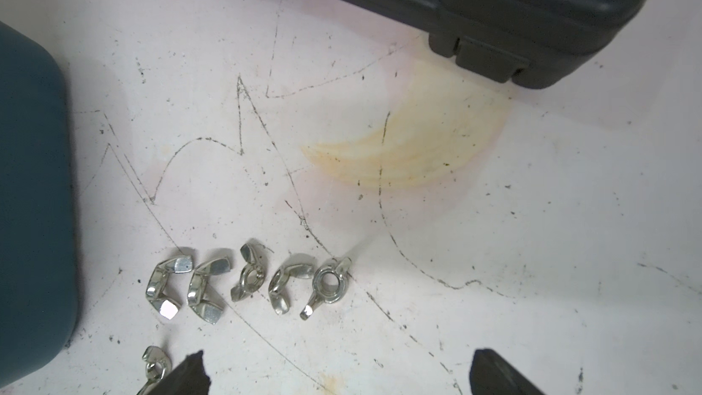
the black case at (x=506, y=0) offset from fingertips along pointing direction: 7 cm
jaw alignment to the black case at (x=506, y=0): Right 6 cm, then up 10 cm
